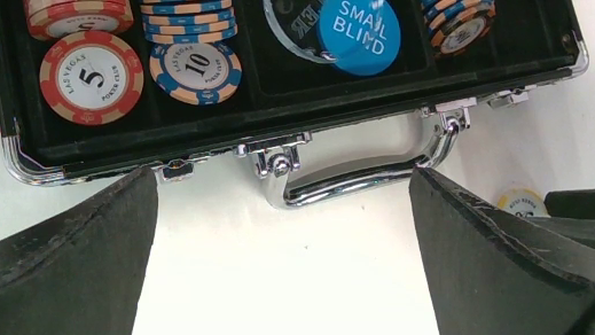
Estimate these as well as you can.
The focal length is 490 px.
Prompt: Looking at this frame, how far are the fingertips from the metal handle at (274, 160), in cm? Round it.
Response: 6 cm

